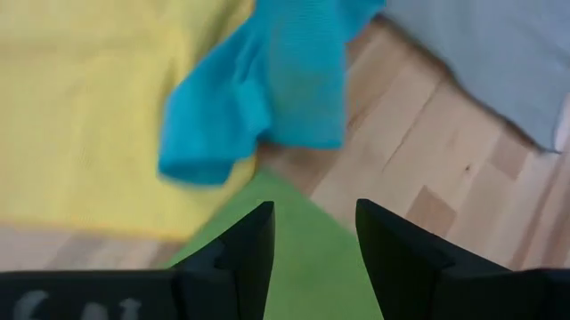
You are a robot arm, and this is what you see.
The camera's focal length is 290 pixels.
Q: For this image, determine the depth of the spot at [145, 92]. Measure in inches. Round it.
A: 10 inches
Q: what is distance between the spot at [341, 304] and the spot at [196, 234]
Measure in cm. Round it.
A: 14 centimetres
